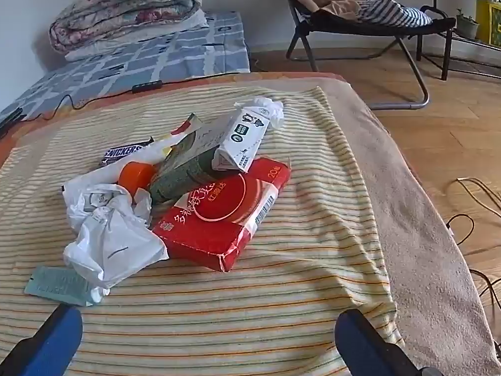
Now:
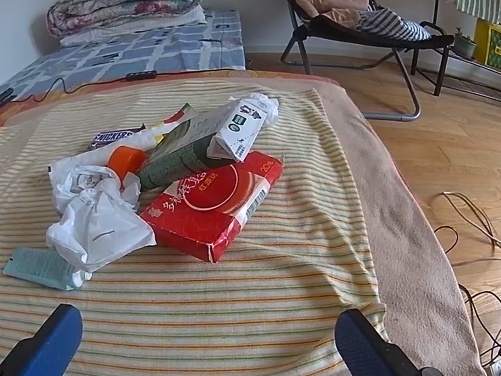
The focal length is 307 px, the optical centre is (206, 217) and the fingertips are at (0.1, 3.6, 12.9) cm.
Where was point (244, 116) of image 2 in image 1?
[247, 125]
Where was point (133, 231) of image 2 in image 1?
[147, 246]
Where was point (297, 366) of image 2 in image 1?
[312, 368]
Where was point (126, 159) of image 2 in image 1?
[136, 174]
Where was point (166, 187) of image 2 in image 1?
[177, 200]
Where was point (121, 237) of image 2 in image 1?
[135, 253]
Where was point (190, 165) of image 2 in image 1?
[196, 178]
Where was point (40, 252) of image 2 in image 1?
[59, 270]
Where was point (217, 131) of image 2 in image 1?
[220, 143]
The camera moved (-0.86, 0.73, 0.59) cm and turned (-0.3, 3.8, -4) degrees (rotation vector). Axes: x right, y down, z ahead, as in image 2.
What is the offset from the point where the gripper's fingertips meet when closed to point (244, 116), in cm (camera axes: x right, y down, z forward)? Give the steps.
Match in image 1: (247, 125)
Lens distortion: small
Corrected for the turn = (247, 125) rotated by (0.3, -3.8, 4) degrees = (233, 126)
Shift in x = 233 - 244 = -11 px
Pixels from centre = 233 - 206 = 27 px
Depth = (focal length * move right - pixels from centre * move ahead) / shift = (307 * (-0.86) - 27 * 0.59) / (-11) = (-264.02 - 15.93) / (-11) = -279.95 / (-11) = 25.4 cm
Right of the camera: about 3.4 cm
Down from the camera: about -8.8 cm
Offset = (right, down, depth) - fingertips = (3.4, -8.8, 25.4) - (0.1, 3.6, 12.9) = (3.3, -12.4, 12.5) cm
Is that point where the fingertips would close? no
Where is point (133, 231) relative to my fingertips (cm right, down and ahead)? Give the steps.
Match in image 1: (147, 246)
Lens distortion: small
Corrected for the turn = (147, 246) rotated by (0.3, -3.8, 4) degrees = (124, 240)
Shift in x = 124 - 133 = -9 px, too small to triangulate
Estimated depth: about 23.0 cm
Right of the camera = (x - centre x) * depth / focal length = (133 - 206) * 23.0 / 307 = -5.5 cm
Down from the camera = (y - centre y) * depth / focal length = (231 - 217) * 23.0 / 307 = 1.0 cm
Offset = (right, down, depth) - fingertips = (-5.5, 1.0, 23.0) - (0.1, 3.6, 12.9) = (-5.6, -2.6, 10.1) cm
Is that point where the fingertips would close? no
